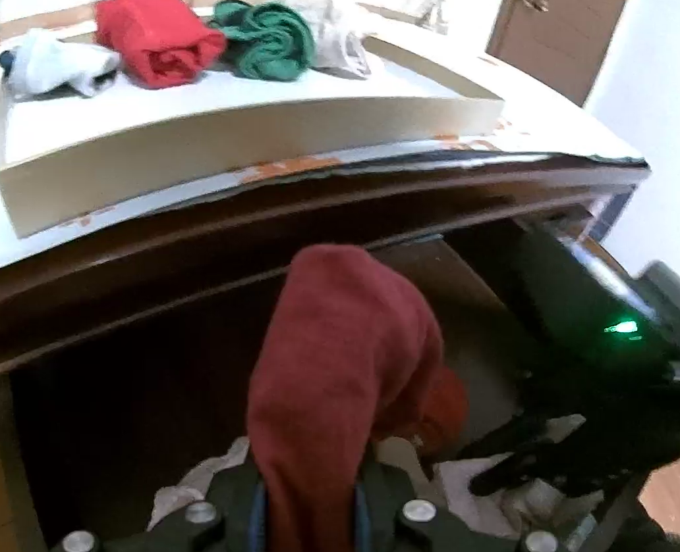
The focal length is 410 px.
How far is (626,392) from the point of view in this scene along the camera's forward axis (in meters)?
0.12

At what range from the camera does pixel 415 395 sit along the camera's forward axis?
0.12m

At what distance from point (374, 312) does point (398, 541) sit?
0.187ft

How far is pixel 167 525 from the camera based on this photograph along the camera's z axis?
6.4 centimetres

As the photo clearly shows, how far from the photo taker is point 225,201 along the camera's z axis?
150 mm

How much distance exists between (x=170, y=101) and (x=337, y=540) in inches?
9.21

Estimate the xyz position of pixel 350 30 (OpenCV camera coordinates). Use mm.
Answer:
(12, -193, 272)

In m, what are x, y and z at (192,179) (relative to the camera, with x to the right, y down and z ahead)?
(-0.057, -0.039, 0.148)

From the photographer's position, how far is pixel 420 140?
0.732 ft

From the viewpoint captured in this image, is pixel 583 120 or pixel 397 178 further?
pixel 583 120

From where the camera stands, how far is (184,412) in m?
0.23

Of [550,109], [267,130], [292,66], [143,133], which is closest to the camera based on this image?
[143,133]

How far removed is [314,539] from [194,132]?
138 mm

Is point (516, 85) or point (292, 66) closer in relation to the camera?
point (292, 66)

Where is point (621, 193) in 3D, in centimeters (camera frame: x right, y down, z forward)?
(46.3, -15.3, 53.8)

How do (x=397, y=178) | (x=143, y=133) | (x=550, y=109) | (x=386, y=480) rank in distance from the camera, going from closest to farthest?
(x=386, y=480), (x=143, y=133), (x=397, y=178), (x=550, y=109)

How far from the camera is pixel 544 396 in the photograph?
0.438ft

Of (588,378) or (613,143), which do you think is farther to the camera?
(613,143)

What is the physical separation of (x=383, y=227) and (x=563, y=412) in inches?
5.13

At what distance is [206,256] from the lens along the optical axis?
0.16 meters

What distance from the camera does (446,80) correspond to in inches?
11.49

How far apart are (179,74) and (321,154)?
0.12m

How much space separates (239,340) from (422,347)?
190 mm
